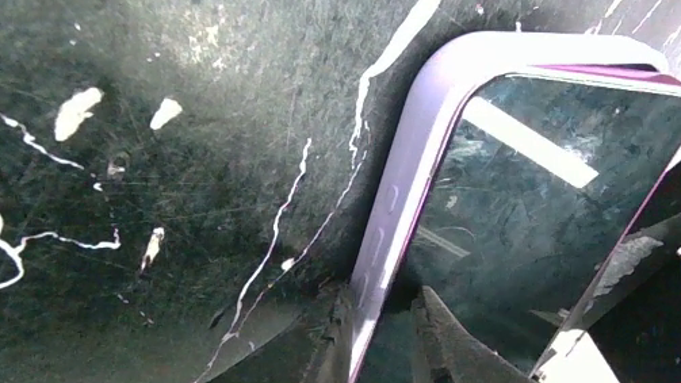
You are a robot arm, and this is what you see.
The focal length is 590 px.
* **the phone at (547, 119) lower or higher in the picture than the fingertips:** higher
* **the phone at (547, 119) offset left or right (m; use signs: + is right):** 0.037
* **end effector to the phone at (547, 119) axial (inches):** 0.6
